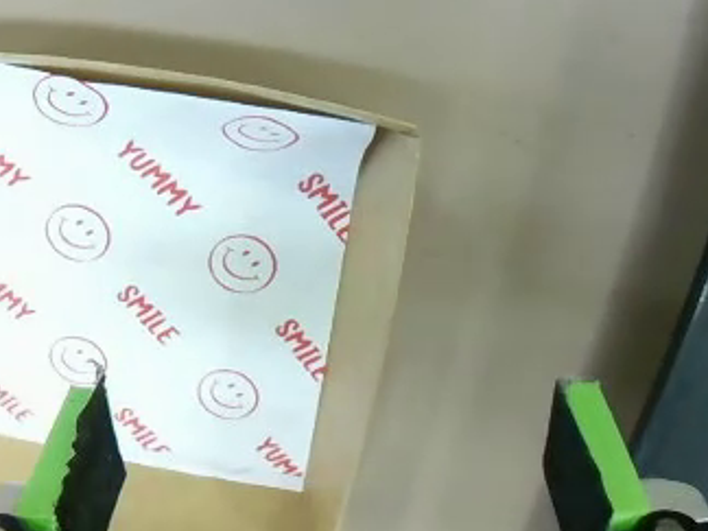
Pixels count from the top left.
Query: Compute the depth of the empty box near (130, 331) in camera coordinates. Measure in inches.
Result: 9 in, roughly.
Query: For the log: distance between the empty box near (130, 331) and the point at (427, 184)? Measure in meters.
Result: My estimate is 0.09 m.
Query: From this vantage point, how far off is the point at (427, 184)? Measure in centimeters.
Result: The depth is 20 cm.
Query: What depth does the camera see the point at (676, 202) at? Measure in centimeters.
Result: The camera is 20 cm from the point at (676, 202).
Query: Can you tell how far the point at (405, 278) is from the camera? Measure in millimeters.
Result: 213 mm, roughly.
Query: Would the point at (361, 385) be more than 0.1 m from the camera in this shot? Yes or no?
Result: yes
